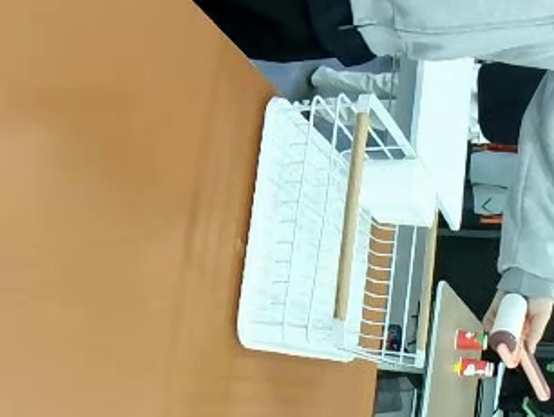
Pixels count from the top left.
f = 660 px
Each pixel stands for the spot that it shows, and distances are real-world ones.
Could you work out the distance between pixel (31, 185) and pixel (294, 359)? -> 52.2 cm
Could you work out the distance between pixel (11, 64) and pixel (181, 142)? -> 22.7 cm
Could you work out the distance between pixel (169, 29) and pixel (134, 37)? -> 5.4 cm
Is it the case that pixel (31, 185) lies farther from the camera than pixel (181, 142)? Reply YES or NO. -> NO
